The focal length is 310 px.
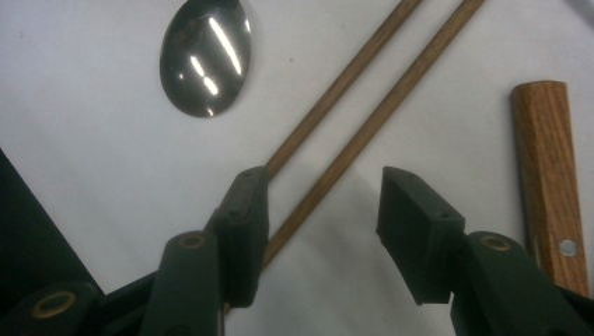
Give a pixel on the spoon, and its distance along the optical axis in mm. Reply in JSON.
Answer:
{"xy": [205, 58], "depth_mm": 127}

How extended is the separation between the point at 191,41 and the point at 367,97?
0.253 feet

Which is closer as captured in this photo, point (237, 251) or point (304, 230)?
point (237, 251)

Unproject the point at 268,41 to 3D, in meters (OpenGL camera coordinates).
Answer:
(-0.012, 0.053, -0.128)

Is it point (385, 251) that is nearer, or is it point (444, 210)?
point (444, 210)

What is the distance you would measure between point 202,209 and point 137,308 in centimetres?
6.5

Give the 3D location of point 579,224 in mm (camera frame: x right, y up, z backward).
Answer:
(100, -20, -107)

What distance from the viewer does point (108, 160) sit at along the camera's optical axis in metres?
0.127

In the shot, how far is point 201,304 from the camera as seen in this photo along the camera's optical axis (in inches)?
1.95

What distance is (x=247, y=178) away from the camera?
0.092 m

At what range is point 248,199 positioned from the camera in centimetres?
7.9

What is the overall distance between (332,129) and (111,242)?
102mm

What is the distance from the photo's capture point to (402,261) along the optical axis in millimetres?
82

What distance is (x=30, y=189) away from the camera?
12.7 centimetres

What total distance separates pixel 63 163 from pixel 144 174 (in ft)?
0.117

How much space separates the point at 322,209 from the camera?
122mm

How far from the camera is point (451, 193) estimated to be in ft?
0.396
